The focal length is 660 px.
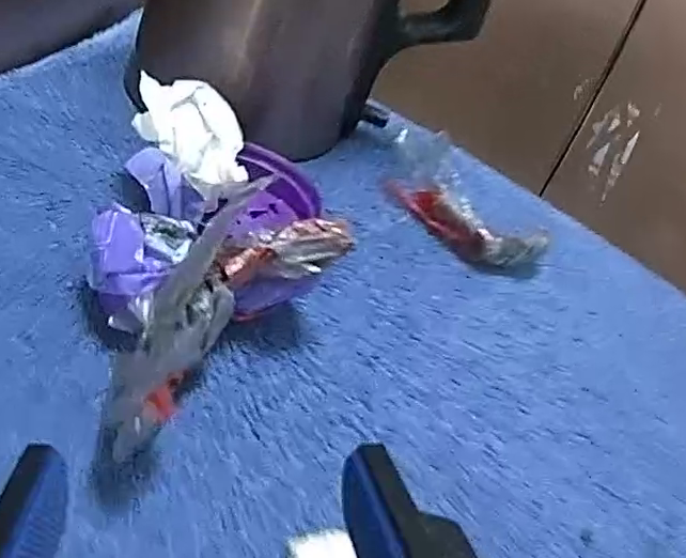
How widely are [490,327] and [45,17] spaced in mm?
349

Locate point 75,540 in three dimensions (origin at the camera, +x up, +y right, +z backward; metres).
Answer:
(-0.082, -0.080, -0.180)

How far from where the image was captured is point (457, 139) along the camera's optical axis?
1135mm

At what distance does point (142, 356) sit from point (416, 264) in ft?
0.646

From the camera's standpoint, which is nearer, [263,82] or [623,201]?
[263,82]

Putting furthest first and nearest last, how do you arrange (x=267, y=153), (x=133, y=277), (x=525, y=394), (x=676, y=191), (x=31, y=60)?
(x=676, y=191) → (x=31, y=60) → (x=267, y=153) → (x=525, y=394) → (x=133, y=277)

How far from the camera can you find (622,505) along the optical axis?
0.283m

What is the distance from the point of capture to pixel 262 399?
0.252 m

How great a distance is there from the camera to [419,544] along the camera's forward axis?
0.091 m

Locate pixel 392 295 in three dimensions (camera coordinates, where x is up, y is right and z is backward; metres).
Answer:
(-0.008, 0.025, -0.332)

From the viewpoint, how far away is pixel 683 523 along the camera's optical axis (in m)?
0.288

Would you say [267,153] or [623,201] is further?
[623,201]

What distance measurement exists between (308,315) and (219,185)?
75 mm

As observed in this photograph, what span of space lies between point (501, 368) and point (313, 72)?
193 mm

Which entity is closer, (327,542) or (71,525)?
(71,525)

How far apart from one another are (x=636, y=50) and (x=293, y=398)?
945 millimetres

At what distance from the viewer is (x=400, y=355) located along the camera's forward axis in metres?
0.301

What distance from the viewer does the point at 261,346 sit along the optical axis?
27.2cm

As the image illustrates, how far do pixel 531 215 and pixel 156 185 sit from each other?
0.304 meters

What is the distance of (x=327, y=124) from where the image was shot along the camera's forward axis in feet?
1.316

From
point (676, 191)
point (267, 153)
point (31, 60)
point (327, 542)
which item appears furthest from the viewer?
point (676, 191)

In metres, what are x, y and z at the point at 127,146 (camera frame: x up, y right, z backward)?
(0.074, -0.118, -0.345)

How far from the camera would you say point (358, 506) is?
109mm
